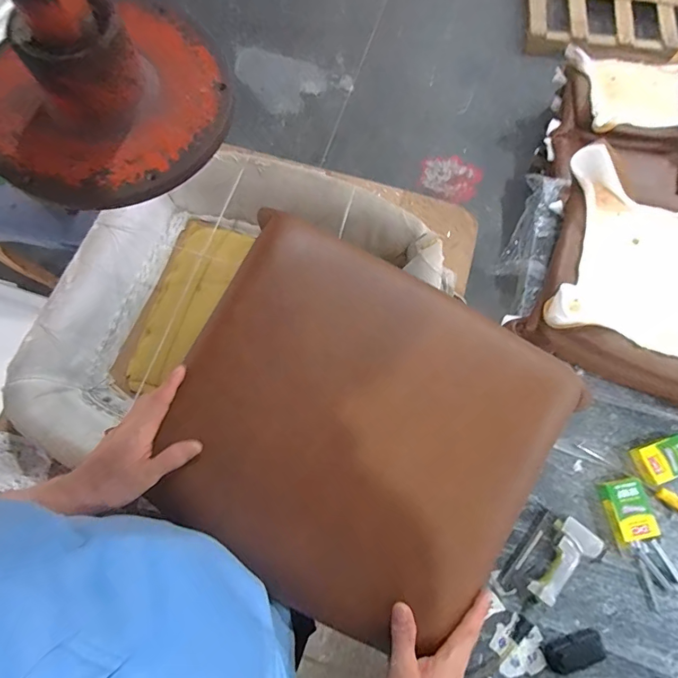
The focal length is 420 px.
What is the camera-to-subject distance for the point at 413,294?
572 millimetres

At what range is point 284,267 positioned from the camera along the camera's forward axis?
549 mm

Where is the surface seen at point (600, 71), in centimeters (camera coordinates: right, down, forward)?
(111.6, -113.9, 180.9)

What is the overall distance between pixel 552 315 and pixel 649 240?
32.2 centimetres

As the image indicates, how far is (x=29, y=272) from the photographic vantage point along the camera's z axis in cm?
135.4

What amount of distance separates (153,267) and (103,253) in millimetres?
84

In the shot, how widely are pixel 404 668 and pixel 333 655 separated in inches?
37.63

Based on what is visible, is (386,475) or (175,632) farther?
(386,475)

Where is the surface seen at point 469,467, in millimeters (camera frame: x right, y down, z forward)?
(153, 151, 500)

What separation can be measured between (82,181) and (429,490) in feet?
1.472

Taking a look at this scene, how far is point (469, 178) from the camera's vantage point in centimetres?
204.3

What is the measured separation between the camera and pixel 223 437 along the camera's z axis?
506 mm

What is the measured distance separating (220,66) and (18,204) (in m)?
1.127

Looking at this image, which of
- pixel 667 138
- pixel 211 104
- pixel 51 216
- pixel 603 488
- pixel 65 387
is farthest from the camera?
pixel 667 138

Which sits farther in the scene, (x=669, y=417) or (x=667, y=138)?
(x=667, y=138)

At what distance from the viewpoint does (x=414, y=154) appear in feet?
6.912

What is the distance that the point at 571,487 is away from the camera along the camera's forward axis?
0.902 meters

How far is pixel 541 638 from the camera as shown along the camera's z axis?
81.6 centimetres

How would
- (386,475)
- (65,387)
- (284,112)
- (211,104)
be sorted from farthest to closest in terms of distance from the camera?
1. (284,112)
2. (65,387)
3. (386,475)
4. (211,104)

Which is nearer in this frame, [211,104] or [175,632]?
[211,104]

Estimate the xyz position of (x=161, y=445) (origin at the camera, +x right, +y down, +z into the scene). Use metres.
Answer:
(-0.205, 0.123, 0.489)

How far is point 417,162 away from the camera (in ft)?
6.885

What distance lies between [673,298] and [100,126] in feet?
3.581
